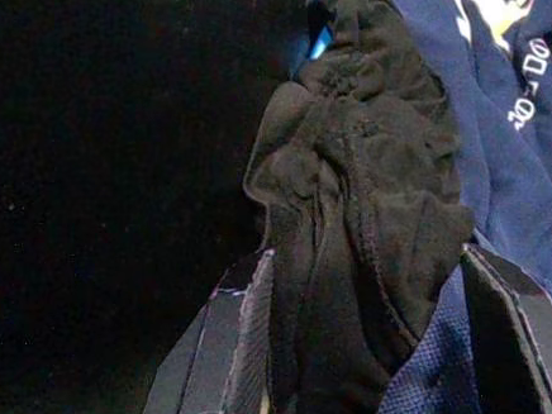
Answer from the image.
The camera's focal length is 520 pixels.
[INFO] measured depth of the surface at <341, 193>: 6.3 in.
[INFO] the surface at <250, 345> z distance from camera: 3.3 in.
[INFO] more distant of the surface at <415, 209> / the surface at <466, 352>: The surface at <415, 209>.
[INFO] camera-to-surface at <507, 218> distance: 8.2 in.
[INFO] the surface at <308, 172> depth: 6.9 in.
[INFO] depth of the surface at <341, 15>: 8.7 in.
